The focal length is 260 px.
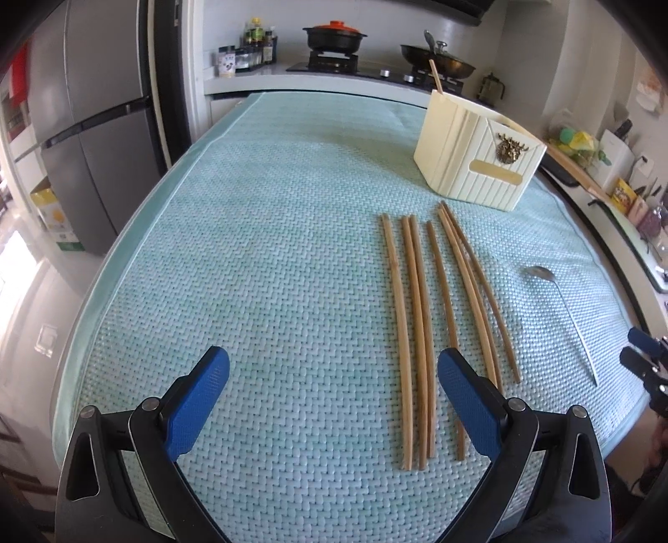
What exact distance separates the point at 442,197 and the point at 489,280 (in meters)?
0.144

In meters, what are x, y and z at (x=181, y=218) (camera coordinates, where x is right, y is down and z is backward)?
(-0.159, -0.061, -0.235)

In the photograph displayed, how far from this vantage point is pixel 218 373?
9.7 cm

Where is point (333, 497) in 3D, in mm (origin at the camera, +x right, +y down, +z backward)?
(1, 124, -105)

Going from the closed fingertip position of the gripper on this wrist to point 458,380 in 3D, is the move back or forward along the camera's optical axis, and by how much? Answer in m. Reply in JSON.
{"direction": "back", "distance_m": 0.042}

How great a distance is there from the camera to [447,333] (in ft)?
0.602

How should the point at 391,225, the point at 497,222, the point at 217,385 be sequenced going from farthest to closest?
1. the point at 497,222
2. the point at 391,225
3. the point at 217,385

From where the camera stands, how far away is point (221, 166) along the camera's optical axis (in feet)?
1.006

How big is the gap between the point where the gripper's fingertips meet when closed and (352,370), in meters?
0.042

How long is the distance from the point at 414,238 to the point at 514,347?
14.3 centimetres

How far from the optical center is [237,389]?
143 mm

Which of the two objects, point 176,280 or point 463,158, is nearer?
point 176,280

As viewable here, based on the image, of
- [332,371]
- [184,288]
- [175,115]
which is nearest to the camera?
[332,371]

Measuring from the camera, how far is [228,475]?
4.18 inches

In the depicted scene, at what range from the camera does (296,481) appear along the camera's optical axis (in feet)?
0.362

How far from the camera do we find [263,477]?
0.109 m

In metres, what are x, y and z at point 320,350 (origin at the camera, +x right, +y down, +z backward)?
(-0.007, 0.049, -0.167)

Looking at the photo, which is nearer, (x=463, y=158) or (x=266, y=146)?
(x=463, y=158)

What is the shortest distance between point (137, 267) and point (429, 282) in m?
0.268

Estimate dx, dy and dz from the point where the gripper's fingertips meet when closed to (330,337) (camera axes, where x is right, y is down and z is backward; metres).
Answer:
(0.000, 0.007, -0.044)

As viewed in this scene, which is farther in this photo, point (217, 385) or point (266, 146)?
point (266, 146)

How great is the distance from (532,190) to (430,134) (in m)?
0.310

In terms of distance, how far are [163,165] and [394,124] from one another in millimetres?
760

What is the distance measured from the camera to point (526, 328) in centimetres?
18.9

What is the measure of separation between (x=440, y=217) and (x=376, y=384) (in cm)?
20.7

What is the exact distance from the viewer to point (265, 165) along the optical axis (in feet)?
1.026

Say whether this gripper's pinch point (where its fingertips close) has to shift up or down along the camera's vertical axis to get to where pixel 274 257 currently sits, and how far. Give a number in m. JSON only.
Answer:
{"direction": "up", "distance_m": 0.050}
